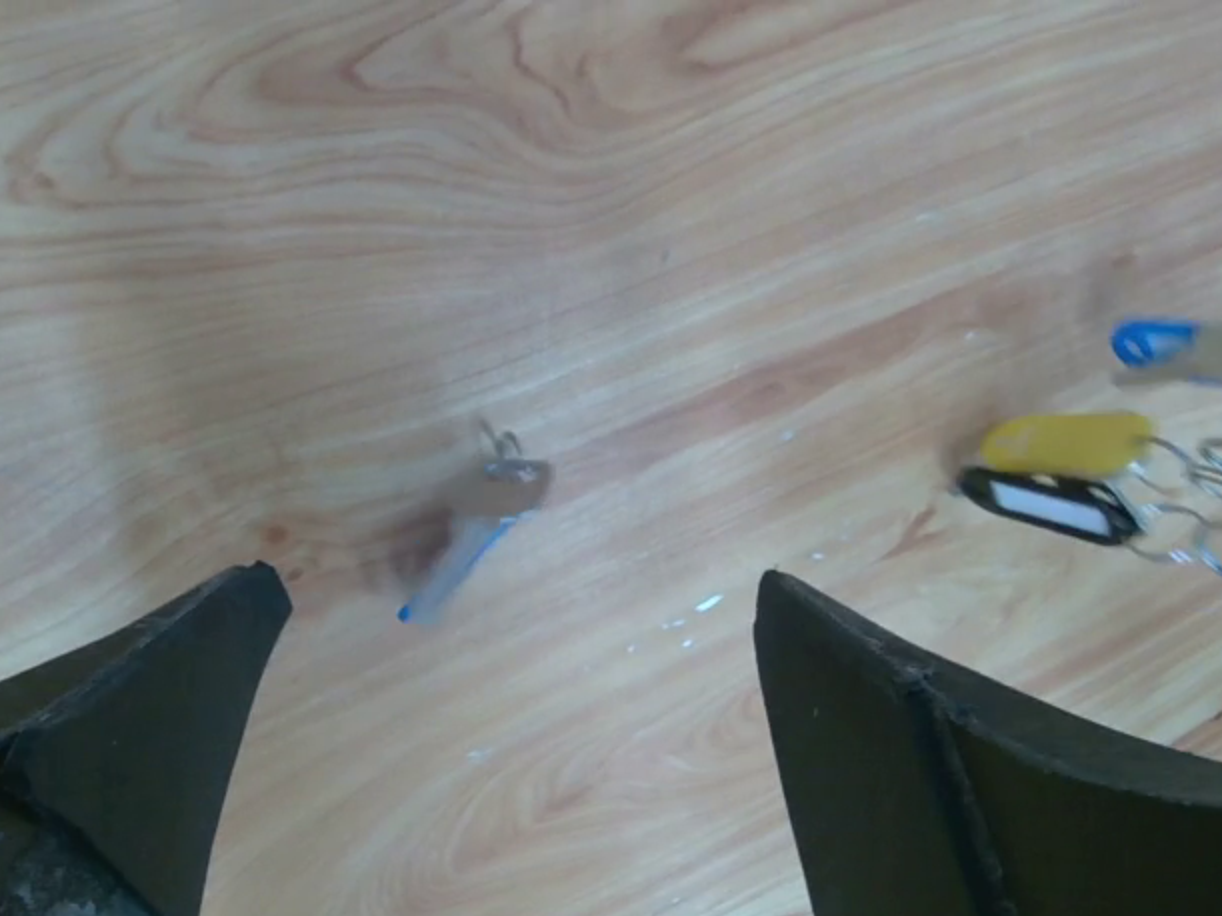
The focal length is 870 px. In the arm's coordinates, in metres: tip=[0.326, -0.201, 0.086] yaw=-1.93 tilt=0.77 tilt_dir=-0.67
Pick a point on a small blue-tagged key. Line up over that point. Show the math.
Small blue-tagged key: at (1157, 341)
Going straight down, the gripper lands at: (422, 507)
Offset right in the image ≈ 0.249 m
Offset up in the image ≈ 0.045 m
Image right, in the arm's axes = (cos(yaw), sin(yaw)) = (cos(-1.93), sin(-1.93)) = (-0.352, -0.936)
Image up, in the arm's axes = (-sin(yaw), cos(yaw)) = (0.936, -0.352)
Move = offset right × image right + offset up × image up = 0.249 × (-0.352, -0.936) + 0.045 × (0.936, -0.352) = (-0.046, -0.249) m
New position = tip + move = (0.326, -0.201) + (-0.046, -0.249) = (0.280, -0.450) m
Distance to move = √((-0.046)² + (-0.249)²) = 0.253 m
Lined up to begin with (within 0.02 m)? 0.253 ≥ 0.02, so no
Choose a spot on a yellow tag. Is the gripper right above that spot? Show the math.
Yellow tag: at (1069, 445)
Going straight down, the gripper lands at: (422, 507)
Offset right in the image ≈ 0.193 m
Offset up in the image ≈ 0.014 m
Image right, in the arm's axes = (cos(yaw), sin(yaw)) = (cos(-1.93), sin(-1.93)) = (-0.352, -0.936)
Image up, in the arm's axes = (-sin(yaw), cos(yaw)) = (0.936, -0.352)
Move = offset right × image right + offset up × image up = 0.193 × (-0.352, -0.936) + 0.014 × (0.936, -0.352) = (-0.055, -0.186) m
New position = tip + move = (0.326, -0.201) + (-0.055, -0.186) = (0.271, -0.387) m
Distance to move = √((-0.055)² + (-0.186)²) = 0.194 m
Lined up (within 0.02 m)? 0.194 ≥ 0.02, so no
